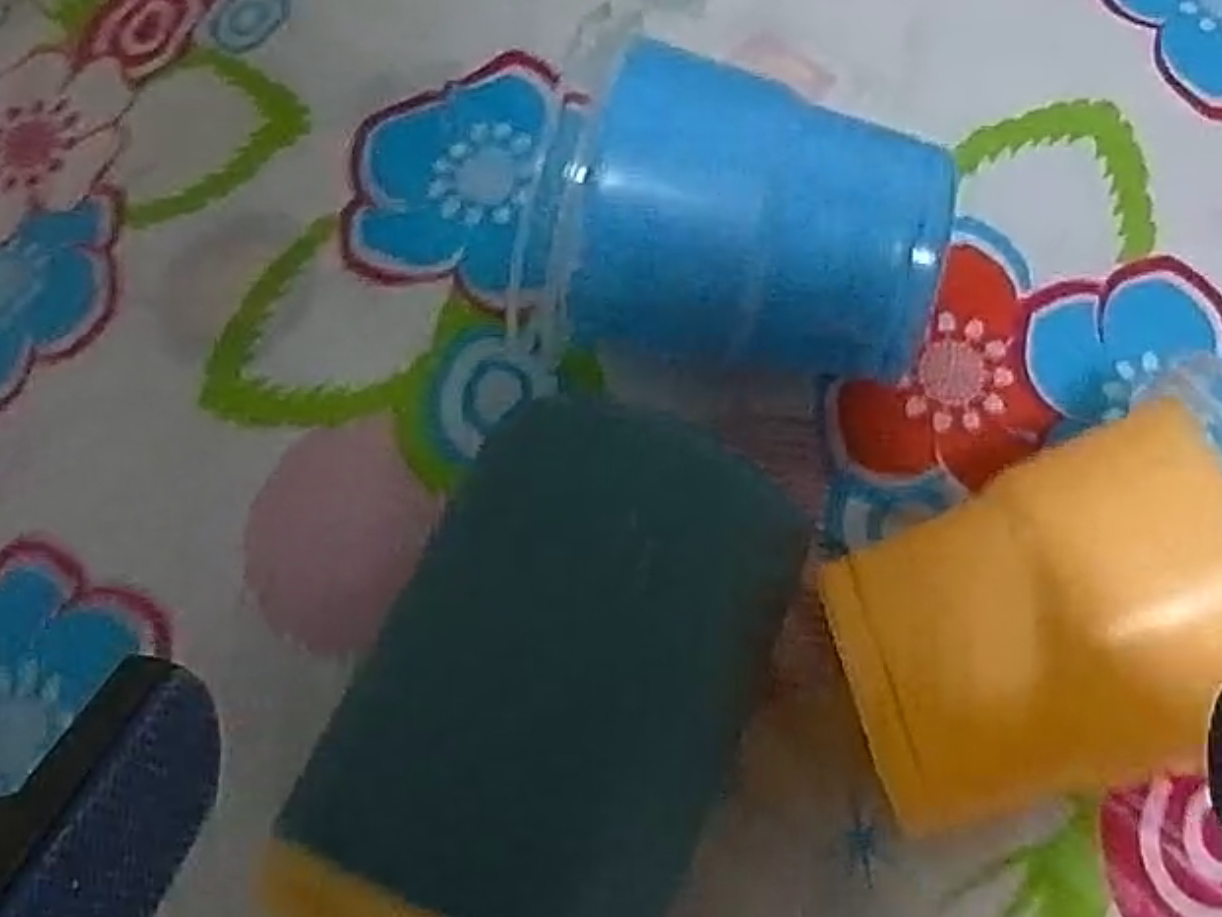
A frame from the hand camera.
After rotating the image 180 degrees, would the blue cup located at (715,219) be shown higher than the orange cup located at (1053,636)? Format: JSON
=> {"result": "no"}
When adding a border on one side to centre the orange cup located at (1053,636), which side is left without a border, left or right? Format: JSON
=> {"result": "left"}
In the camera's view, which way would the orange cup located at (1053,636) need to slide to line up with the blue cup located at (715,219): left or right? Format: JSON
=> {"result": "left"}
